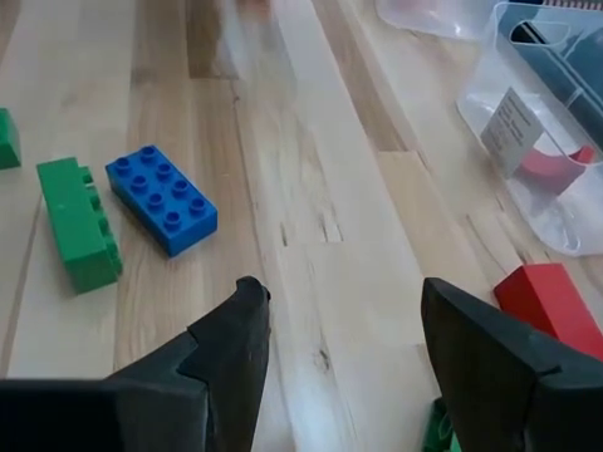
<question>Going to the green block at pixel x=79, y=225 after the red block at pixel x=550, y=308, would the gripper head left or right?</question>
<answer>Left.</answer>
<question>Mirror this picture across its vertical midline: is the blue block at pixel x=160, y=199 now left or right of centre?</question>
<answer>Right.</answer>
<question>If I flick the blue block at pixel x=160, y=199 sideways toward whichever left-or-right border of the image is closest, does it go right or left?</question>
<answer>Left.</answer>
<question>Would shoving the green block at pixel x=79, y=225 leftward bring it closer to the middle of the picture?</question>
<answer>No.</answer>
